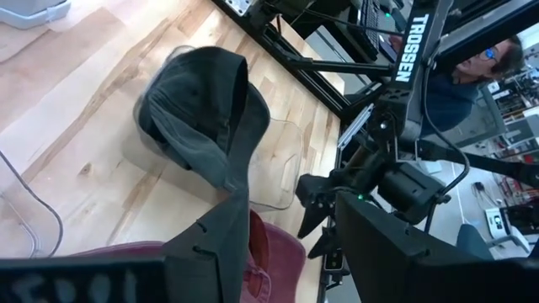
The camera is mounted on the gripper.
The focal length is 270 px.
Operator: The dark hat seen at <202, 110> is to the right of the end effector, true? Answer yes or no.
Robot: no
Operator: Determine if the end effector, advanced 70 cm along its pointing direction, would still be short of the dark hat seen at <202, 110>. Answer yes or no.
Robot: no
